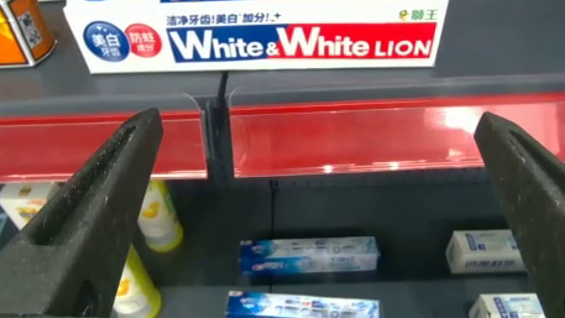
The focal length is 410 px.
In this image, the depth of the red rail at (15, 149) is roughly 230 millimetres.
Relative to the camera, the point at (345, 36) sits at a depth of 224 millimetres.
The point at (287, 38) is at a depth of 227 millimetres.
